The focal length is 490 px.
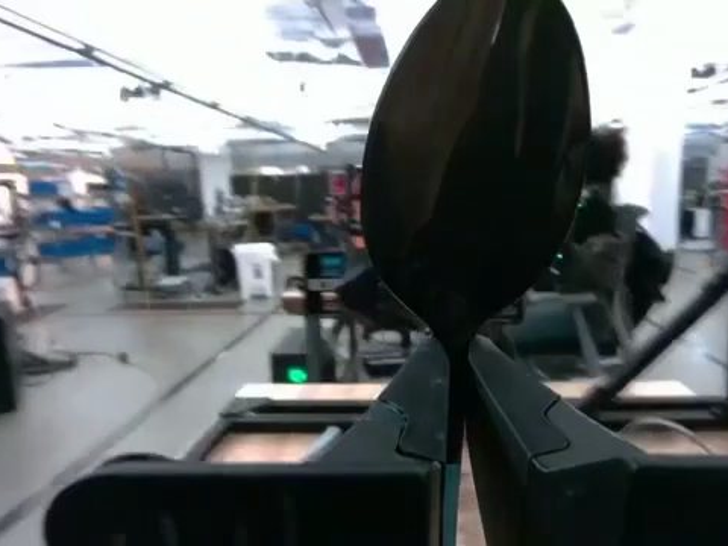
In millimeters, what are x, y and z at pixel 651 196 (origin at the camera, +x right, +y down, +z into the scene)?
(2807, -750, 4543)

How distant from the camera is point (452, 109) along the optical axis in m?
0.09

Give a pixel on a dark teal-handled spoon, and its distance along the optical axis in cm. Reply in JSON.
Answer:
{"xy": [473, 160], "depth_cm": 8.9}

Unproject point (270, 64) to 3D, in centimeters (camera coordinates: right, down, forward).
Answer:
(-91.6, -208.1, 500.0)

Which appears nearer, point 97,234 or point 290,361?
point 290,361

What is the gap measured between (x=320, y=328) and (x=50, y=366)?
266.8 centimetres

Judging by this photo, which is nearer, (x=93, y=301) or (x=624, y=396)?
(x=624, y=396)

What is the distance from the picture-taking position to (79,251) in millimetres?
5020

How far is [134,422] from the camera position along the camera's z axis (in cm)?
272.8

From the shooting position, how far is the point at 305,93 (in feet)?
16.55

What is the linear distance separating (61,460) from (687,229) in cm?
520.7

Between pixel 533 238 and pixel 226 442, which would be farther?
pixel 226 442

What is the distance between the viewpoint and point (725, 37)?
4.25 m

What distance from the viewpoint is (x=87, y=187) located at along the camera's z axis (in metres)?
4.99

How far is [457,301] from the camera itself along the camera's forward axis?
0.320 ft

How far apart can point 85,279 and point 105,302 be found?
0.29 metres

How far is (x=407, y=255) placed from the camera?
96mm

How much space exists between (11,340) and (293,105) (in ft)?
10.53
